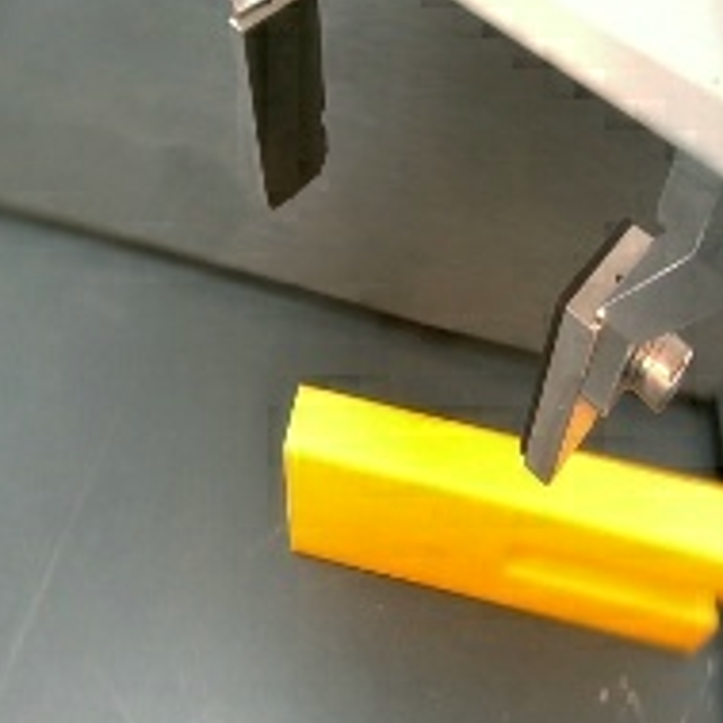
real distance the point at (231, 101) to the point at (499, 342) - 6 inches
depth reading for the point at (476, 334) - 11 inches
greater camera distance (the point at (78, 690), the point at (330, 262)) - The point at (330, 262)
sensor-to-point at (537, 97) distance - 10 inches
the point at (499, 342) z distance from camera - 11 inches
